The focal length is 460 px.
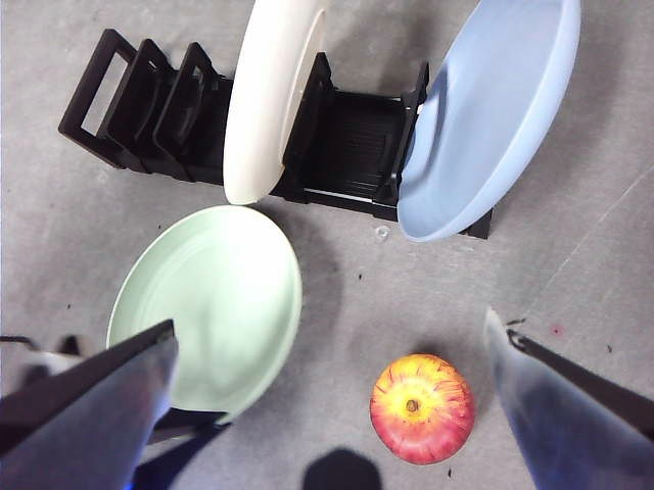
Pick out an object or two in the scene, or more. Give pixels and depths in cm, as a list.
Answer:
- apple (421, 409): 30.2 cm
- cream plate (268, 97): 27.9 cm
- rack (347, 134): 43.9 cm
- blue plate (491, 113): 31.3 cm
- green plate (209, 300): 42.9 cm

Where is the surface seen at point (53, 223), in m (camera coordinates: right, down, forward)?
(-0.306, -0.022, 0.503)

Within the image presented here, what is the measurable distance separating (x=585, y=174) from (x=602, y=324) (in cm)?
12.2

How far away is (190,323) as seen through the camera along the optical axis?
426mm

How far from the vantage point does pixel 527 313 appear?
35.9 centimetres

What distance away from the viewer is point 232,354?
40.6 centimetres

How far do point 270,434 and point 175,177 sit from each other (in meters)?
0.27

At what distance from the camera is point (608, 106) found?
15.37 inches

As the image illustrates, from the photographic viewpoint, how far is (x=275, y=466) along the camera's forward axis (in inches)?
14.70

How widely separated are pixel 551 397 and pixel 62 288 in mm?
497

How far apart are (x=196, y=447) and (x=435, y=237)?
0.896 feet

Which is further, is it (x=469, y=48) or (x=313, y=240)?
(x=313, y=240)

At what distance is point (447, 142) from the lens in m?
0.39

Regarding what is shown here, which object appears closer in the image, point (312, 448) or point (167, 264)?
point (312, 448)

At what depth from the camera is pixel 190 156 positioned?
0.46 meters

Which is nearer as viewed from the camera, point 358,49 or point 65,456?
point 65,456

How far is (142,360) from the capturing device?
10.6 cm

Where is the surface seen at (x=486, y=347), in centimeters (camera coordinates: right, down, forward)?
(11.8, 8.1, 36.0)
